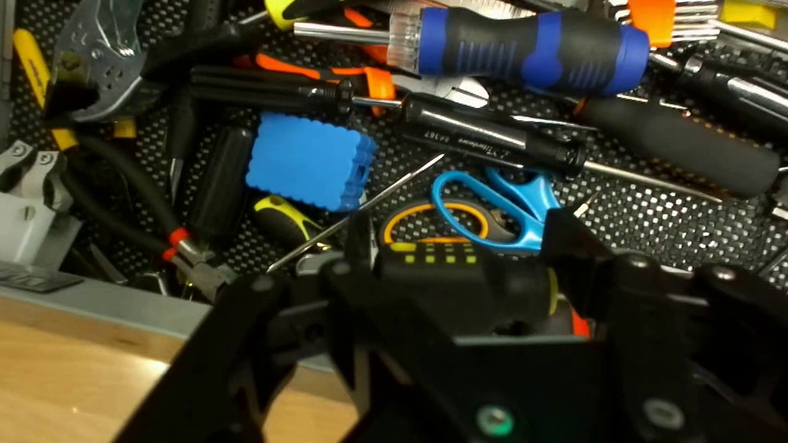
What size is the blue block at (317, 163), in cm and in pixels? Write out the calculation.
Physical span ~ 7.4 cm
Endpoints: (254, 146), (367, 177)
Span in the image = sqrt((367 - 254)**2 + (177 - 146)**2) = 117 px
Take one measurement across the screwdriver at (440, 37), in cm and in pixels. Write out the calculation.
Physical span ~ 19.5 cm
Endpoints: (297, 22), (647, 59)
Span in the image = sqrt((647 - 297)**2 + (59 - 22)**2) = 352 px
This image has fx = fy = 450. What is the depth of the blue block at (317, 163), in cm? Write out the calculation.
Depth = focal length * physical span / span in the image = 450 * 7.4 / 117 = 28.5 cm
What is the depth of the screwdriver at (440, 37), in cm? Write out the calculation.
Depth = focal length * physical span / span in the image = 450 * 19.5 / 352 = 24.9 cm
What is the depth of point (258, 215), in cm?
29.9
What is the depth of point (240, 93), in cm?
27.5
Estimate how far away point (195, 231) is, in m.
0.29
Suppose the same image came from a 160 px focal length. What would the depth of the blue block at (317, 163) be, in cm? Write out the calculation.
Depth = focal length * physical span / span in the image = 160 * 7.4 / 117 = 10.1 cm
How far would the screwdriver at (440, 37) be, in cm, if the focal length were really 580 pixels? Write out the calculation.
Depth = focal length * physical span / span in the image = 580 * 19.5 / 352 = 32.1 cm
